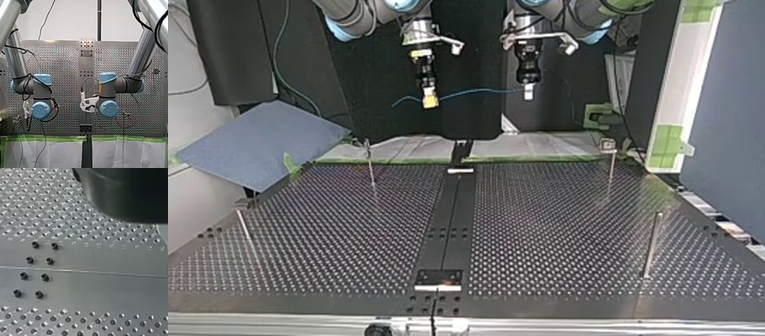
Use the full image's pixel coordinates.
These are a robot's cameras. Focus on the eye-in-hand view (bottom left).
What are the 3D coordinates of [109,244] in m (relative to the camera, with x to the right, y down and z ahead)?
(0.040, -0.012, 0.587)

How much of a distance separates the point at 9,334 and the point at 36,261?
12.0 cm

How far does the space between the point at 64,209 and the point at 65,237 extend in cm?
6.6

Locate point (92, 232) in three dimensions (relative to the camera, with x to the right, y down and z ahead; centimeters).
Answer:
(1.4, -3.2, 60.9)

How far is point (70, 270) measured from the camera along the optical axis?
1.848 ft

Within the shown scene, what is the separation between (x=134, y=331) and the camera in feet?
1.584

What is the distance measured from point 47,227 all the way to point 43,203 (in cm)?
6.1

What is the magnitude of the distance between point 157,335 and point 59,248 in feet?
0.695

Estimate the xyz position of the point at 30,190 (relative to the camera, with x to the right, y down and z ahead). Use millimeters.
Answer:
(-93, -109, 694)

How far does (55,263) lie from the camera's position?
0.576m

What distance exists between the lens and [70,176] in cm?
70.7

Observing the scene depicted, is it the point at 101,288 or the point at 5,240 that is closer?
the point at 101,288

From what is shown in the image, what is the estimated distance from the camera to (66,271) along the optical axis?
56.3 cm

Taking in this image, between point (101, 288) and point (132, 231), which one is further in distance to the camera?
point (132, 231)

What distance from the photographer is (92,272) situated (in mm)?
554

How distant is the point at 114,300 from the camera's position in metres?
0.517

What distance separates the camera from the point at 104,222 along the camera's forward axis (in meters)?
0.620

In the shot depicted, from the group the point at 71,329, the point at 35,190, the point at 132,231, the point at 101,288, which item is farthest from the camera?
the point at 35,190

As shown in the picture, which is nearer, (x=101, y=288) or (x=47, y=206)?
(x=101, y=288)

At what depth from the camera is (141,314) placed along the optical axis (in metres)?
0.497

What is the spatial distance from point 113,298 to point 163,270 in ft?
0.285

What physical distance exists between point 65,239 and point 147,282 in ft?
0.508

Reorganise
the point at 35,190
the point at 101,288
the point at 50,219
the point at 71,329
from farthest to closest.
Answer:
the point at 35,190 > the point at 50,219 > the point at 101,288 > the point at 71,329
